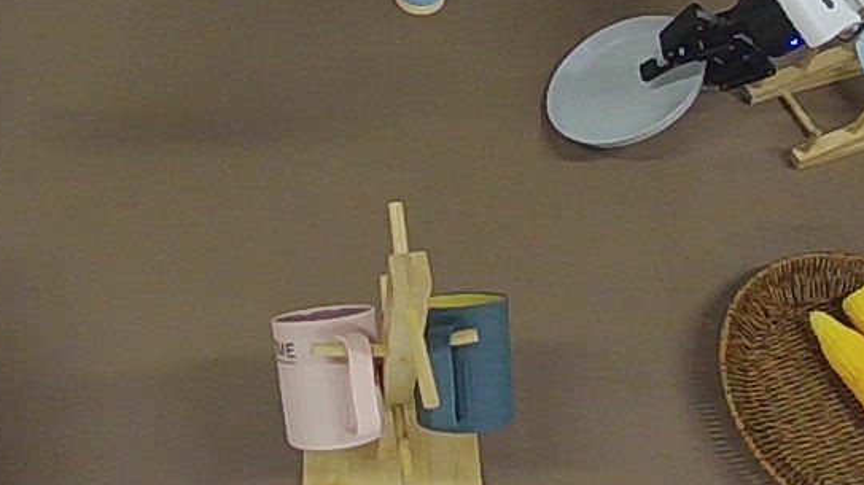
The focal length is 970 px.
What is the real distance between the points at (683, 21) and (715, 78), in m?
0.094
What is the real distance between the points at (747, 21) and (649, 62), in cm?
11.5
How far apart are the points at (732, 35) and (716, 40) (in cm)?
1.6
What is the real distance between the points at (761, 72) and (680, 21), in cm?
12.1
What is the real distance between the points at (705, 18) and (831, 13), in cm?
12.2
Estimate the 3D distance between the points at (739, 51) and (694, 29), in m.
0.068
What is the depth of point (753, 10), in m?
0.964
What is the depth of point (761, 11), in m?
0.956
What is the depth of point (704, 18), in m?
0.984
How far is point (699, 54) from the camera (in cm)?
101.1
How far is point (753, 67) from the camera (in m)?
1.048
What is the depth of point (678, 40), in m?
0.998
